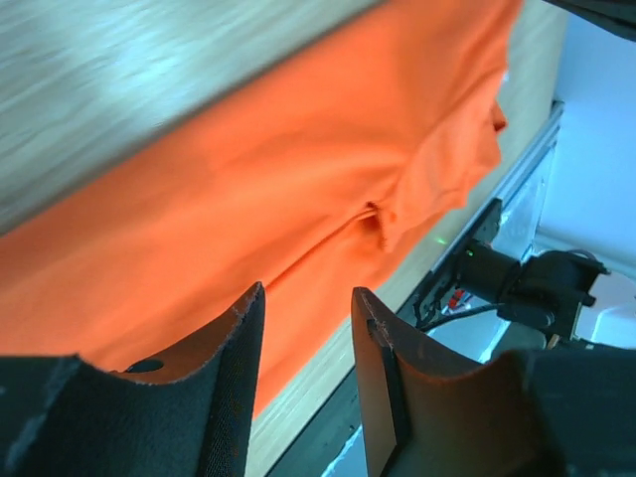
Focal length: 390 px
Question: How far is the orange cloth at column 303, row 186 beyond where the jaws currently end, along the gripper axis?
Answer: approximately 8.8cm

